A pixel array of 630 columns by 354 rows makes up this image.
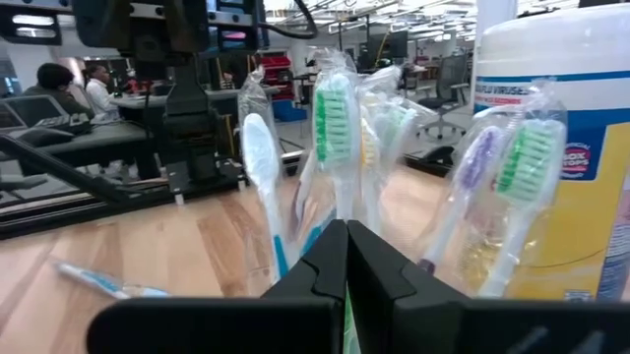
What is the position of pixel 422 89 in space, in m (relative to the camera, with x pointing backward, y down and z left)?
(-5.310, -1.481, -1.800)

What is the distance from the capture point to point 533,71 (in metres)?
0.184

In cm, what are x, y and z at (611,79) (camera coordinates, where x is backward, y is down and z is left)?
(-16.6, -5.2, -15.6)

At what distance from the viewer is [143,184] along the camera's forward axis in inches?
25.16

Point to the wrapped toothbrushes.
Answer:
(335, 147)

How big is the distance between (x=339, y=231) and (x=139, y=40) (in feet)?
0.802

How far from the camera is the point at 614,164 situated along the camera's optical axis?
0.178 meters

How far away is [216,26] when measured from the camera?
10.84 inches

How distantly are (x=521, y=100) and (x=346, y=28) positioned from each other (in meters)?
6.012

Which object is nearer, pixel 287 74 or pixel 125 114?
pixel 125 114

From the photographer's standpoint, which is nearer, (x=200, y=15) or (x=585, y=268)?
(x=585, y=268)

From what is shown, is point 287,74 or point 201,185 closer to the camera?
point 201,185

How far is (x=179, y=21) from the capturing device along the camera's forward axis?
0.241m

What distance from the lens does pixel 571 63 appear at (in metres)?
0.172

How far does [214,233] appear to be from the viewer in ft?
1.377

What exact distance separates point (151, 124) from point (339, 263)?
3.014 feet

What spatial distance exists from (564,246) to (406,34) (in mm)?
5579

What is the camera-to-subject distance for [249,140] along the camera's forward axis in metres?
0.142
